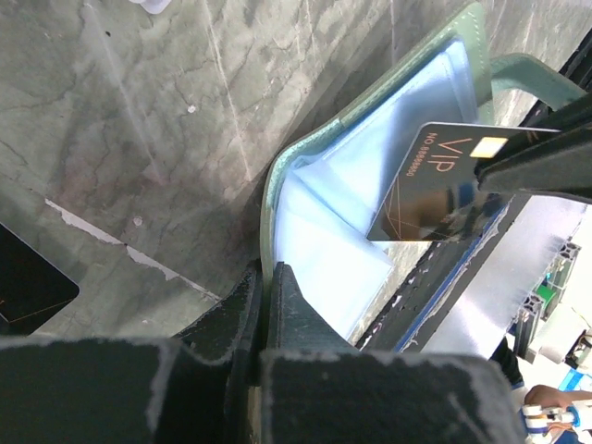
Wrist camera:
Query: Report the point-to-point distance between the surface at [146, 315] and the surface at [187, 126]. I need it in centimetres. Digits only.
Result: 6.6
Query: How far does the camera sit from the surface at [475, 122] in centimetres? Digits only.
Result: 15.7
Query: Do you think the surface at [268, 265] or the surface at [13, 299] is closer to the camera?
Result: surface at [13, 299]
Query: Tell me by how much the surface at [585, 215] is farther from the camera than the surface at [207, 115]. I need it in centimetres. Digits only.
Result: 59.7
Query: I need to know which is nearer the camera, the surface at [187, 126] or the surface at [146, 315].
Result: surface at [187, 126]
